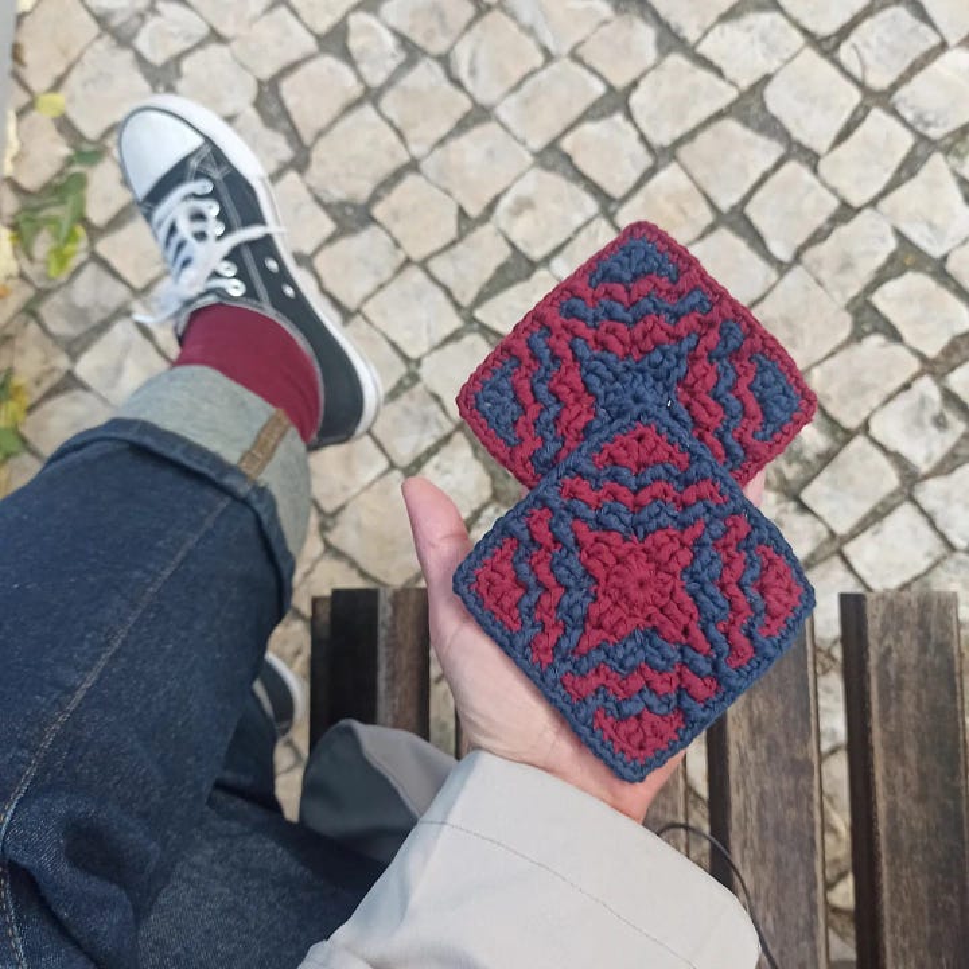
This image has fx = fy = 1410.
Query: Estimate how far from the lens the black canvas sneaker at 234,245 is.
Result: It's roughly 0.913 m from the lens.
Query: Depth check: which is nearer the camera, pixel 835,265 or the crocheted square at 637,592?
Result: The crocheted square at 637,592, it seems.
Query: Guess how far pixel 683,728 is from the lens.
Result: Close to 0.615 m.
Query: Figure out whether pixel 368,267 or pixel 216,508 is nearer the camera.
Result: Pixel 216,508, I think.
